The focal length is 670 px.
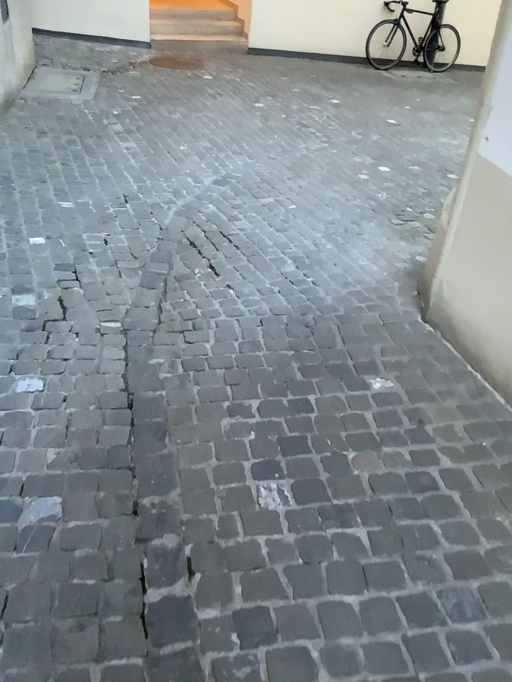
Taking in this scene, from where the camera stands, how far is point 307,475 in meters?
2.03

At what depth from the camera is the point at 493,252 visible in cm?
239

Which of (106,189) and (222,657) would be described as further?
(106,189)

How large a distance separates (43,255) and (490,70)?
2.19 meters

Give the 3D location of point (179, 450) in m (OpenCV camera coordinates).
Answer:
(-0.24, 0.34, 2.11)

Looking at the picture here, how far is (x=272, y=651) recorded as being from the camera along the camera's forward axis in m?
1.51

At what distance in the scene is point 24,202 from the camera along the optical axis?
154 inches

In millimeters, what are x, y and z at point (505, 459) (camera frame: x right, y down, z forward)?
(778, 370, 2114)

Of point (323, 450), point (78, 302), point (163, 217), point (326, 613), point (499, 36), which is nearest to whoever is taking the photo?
point (326, 613)

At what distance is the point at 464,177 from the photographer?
2.55m

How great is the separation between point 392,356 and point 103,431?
117 cm

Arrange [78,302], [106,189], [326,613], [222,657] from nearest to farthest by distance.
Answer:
[222,657] → [326,613] → [78,302] → [106,189]

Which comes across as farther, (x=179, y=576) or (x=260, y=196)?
(x=260, y=196)

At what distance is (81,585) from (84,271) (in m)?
1.90

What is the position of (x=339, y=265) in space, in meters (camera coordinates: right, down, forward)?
(0.43, -0.39, 3.48)

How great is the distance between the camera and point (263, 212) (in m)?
4.16

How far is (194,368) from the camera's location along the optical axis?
254cm

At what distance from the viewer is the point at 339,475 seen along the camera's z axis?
2.03m

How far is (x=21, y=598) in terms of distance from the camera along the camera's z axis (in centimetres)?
158

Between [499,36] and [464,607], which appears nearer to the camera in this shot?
[464,607]

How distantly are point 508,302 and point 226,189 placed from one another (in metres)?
2.58

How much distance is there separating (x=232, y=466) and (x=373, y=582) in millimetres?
561

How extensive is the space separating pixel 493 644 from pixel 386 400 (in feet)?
3.18
